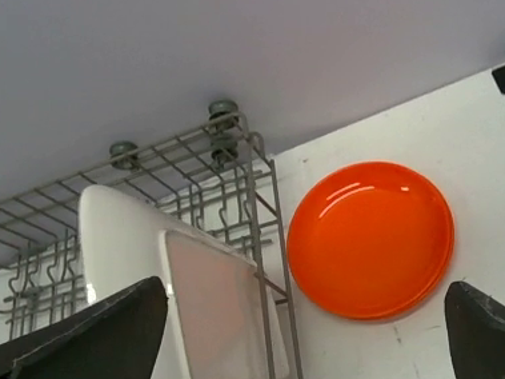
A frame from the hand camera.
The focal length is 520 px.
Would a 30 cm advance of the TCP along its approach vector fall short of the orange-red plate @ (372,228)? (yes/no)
no
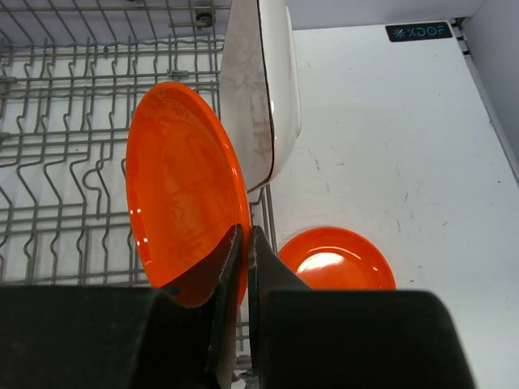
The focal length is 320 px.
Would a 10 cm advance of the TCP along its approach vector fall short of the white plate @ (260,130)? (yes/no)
no
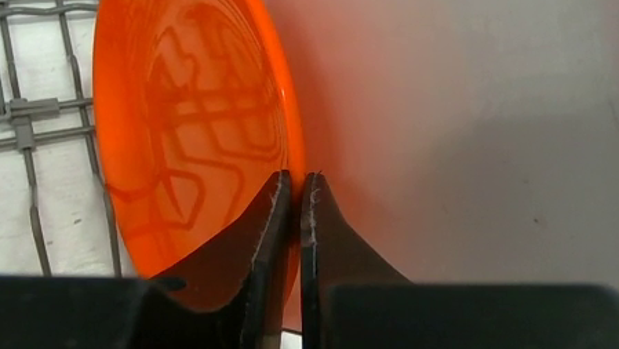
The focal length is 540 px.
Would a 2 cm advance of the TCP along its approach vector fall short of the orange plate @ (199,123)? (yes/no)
yes
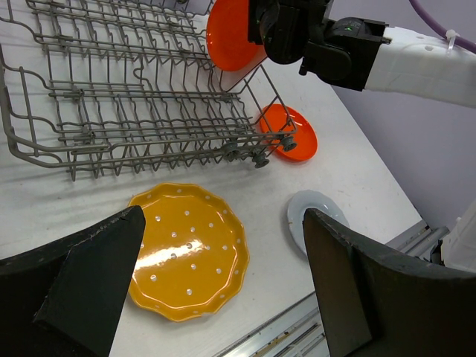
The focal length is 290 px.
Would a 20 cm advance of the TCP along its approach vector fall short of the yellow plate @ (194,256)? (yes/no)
no
